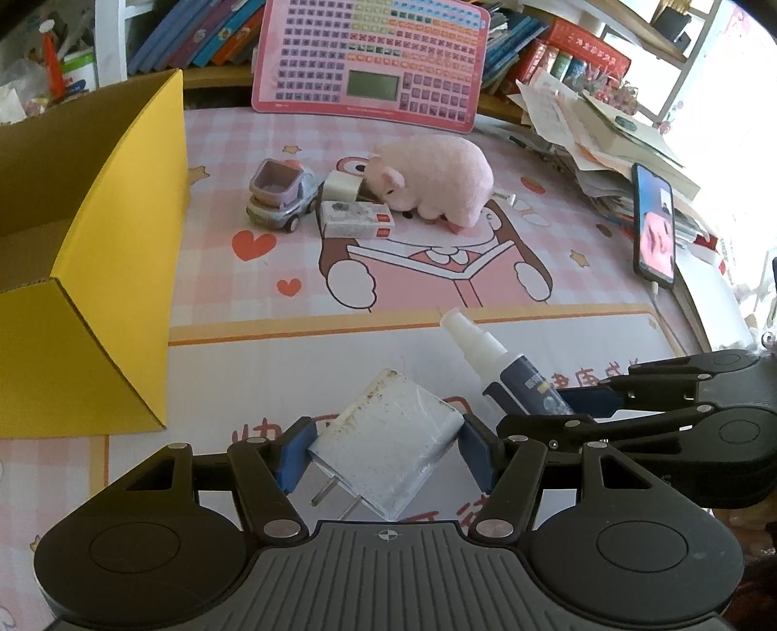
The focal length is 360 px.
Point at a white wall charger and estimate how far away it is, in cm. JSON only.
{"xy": [389, 437], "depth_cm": 13.1}
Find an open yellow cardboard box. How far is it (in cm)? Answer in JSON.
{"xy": [117, 272], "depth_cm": 11.4}
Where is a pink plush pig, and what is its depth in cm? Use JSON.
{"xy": [432, 177], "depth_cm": 26.6}
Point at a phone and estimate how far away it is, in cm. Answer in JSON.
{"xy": [653, 224], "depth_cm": 35.4}
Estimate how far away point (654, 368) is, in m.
0.17
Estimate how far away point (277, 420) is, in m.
0.18
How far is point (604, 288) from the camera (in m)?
0.33
